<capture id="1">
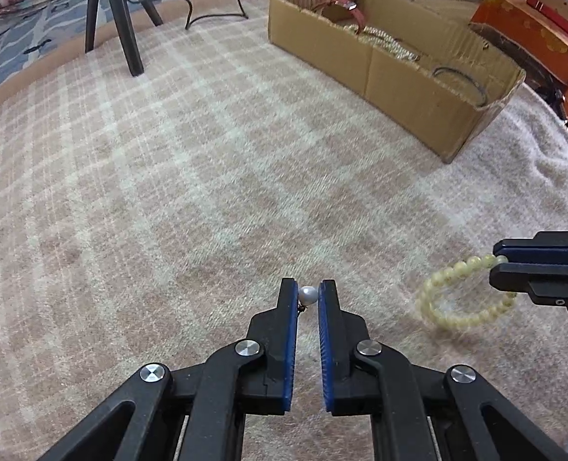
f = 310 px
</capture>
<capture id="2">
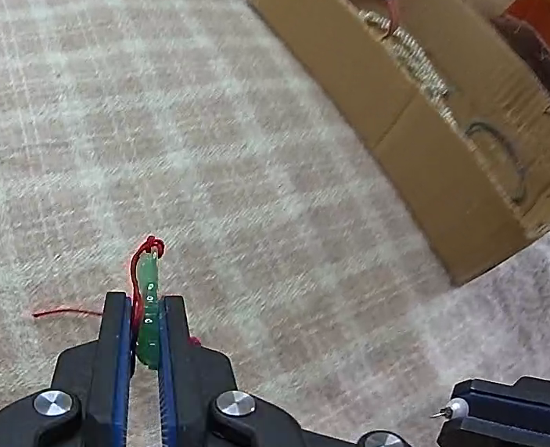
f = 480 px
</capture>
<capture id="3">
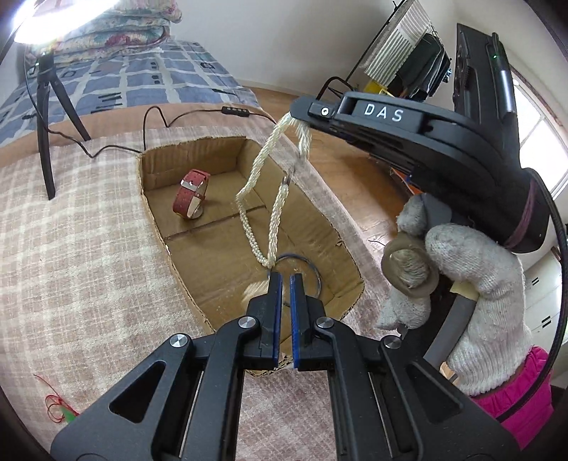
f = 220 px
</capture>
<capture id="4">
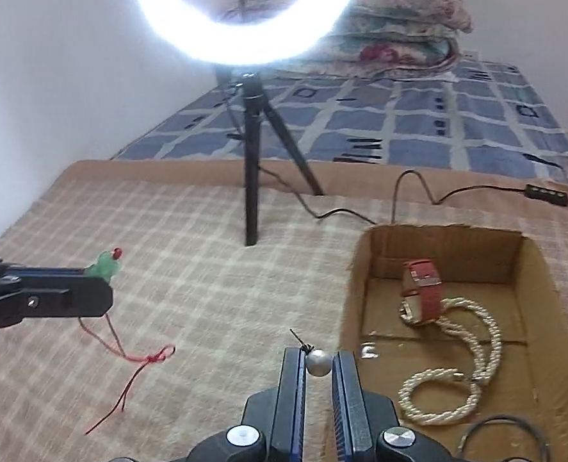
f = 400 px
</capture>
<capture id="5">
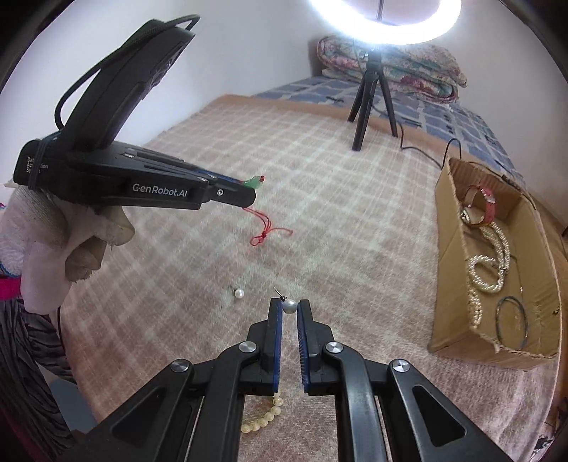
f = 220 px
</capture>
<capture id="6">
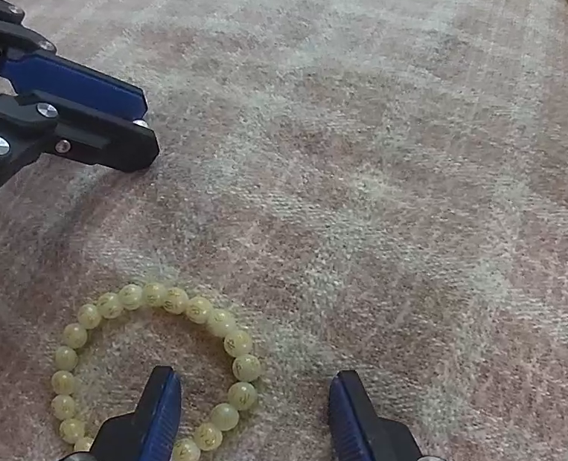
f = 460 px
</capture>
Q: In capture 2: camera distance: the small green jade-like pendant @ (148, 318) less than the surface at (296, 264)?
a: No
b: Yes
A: b
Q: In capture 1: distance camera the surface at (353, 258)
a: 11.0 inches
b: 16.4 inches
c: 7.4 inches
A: c
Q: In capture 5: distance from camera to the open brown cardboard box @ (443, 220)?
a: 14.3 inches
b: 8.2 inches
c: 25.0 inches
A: b
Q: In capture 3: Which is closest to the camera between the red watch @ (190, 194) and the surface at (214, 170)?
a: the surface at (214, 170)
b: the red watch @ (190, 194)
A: b
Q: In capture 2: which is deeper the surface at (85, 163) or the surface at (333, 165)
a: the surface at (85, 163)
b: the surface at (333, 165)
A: b
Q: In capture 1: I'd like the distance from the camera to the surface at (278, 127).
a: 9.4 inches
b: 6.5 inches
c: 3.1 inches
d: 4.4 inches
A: a
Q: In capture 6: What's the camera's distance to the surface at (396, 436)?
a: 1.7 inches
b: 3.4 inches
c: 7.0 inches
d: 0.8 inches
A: b
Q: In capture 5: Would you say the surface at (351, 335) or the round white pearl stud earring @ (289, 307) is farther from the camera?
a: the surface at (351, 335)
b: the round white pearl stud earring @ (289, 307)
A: a
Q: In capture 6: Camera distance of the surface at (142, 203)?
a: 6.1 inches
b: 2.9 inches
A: a
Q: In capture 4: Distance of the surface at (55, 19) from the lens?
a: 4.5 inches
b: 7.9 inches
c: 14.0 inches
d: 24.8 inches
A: d
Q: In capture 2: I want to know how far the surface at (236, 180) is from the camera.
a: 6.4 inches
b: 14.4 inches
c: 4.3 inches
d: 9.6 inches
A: d
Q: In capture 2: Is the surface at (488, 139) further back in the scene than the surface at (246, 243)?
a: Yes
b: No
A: a
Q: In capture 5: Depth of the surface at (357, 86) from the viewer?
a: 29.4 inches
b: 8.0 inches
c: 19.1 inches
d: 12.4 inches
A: a
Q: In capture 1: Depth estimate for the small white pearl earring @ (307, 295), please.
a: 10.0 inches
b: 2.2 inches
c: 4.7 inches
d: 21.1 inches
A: c
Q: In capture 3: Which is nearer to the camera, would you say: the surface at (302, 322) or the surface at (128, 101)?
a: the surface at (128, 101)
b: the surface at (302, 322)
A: b
